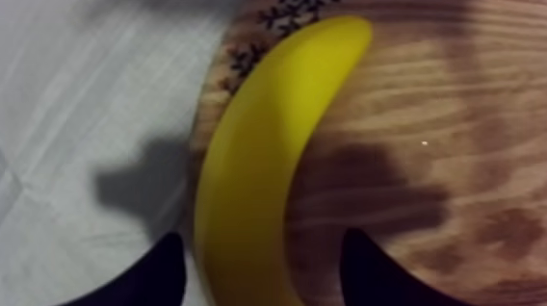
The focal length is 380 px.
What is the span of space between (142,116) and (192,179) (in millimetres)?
36

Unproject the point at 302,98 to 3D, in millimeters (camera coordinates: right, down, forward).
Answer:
(9, -17, 115)

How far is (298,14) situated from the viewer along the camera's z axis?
139 millimetres

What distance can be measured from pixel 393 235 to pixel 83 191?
148mm

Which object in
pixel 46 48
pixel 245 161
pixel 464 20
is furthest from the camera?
pixel 46 48

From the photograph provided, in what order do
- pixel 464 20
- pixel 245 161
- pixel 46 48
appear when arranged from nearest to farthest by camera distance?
1. pixel 245 161
2. pixel 464 20
3. pixel 46 48

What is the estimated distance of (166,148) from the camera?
0.16 meters

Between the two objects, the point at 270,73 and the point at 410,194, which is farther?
the point at 410,194

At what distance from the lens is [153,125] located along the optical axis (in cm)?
15.8

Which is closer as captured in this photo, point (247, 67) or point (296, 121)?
point (296, 121)

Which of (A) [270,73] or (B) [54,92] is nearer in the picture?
(A) [270,73]

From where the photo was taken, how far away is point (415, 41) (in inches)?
5.55

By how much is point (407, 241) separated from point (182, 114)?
0.11 metres

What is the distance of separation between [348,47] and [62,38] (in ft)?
0.44

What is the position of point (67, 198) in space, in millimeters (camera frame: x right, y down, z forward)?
(-105, 23, 169)

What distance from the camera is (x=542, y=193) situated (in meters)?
0.15

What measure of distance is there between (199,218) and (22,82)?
0.420 feet

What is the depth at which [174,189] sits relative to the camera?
16.2 cm

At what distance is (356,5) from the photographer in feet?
0.45

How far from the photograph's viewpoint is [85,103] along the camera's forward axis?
160 millimetres

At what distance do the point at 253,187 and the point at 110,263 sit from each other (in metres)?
0.11

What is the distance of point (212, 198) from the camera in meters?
0.12

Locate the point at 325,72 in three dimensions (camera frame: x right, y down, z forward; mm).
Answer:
(16, -25, 116)
